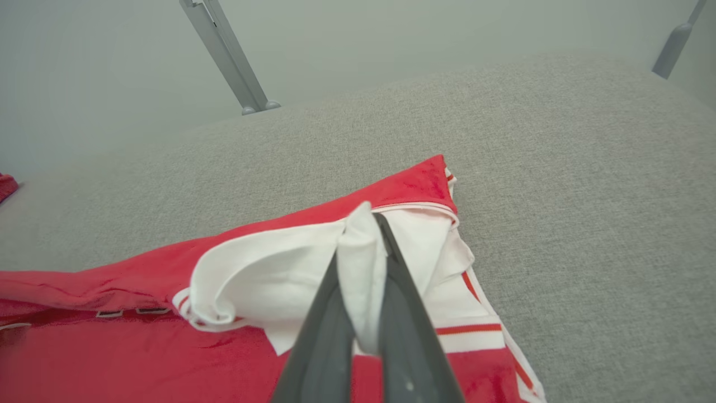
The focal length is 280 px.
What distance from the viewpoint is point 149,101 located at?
0.692 meters

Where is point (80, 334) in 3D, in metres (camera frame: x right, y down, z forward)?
(-0.209, 0.101, 0.198)

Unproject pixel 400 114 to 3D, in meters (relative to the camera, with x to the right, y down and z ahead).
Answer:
(0.047, -0.095, 0.301)

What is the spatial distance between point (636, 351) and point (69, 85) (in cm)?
107.8

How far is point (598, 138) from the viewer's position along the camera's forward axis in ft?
0.736

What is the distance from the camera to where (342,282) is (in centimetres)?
7.1

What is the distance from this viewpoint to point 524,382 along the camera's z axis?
0.431 feet

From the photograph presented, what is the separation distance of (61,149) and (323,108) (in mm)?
980

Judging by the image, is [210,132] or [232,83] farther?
[232,83]

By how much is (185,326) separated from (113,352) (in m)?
0.058

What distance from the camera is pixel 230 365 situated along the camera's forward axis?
16.2cm

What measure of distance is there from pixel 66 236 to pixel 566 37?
92.0cm

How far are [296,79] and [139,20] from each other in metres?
0.339

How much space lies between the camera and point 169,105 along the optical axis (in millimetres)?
701

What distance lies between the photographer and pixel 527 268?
6.58 inches

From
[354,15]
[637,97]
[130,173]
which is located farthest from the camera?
[354,15]

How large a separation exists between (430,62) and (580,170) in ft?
1.678

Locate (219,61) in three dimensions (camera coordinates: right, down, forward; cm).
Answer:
(-31.3, -31.9, 61.8)

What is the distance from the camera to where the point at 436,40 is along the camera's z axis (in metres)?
0.589

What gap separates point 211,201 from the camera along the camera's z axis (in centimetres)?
26.7

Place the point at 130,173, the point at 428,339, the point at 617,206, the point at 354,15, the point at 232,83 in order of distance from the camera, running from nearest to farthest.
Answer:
1. the point at 428,339
2. the point at 617,206
3. the point at 130,173
4. the point at 354,15
5. the point at 232,83

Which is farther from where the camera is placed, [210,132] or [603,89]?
[210,132]

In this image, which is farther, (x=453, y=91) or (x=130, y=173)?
(x=130, y=173)
